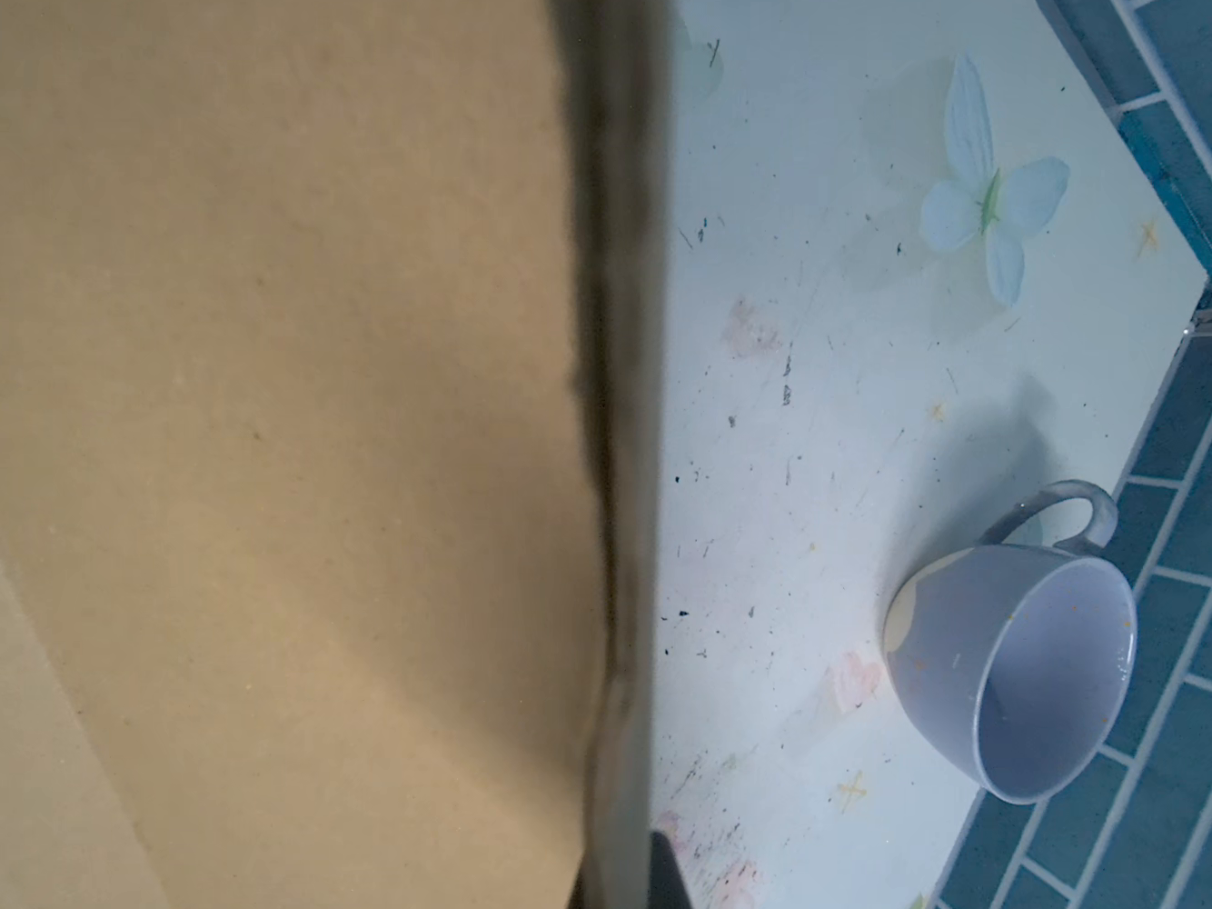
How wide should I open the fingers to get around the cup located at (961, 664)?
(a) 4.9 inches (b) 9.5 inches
(a)

